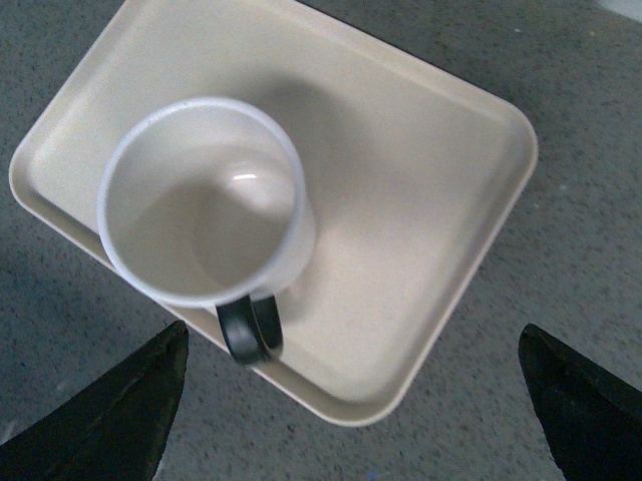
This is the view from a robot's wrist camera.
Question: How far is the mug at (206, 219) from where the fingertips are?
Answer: ~18.0 centimeters

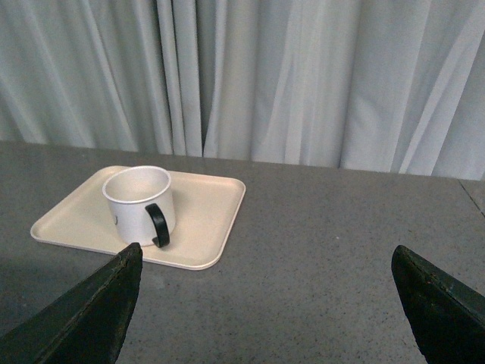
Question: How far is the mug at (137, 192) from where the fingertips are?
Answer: ~39.5 centimeters

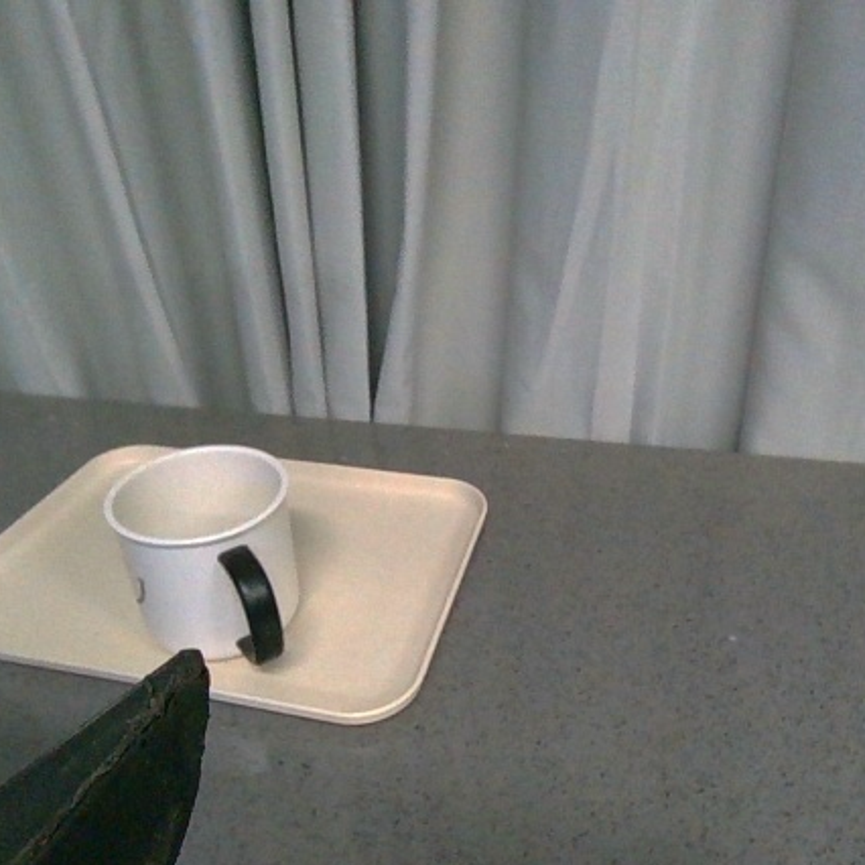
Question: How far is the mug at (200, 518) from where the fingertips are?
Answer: ~39.5 centimeters

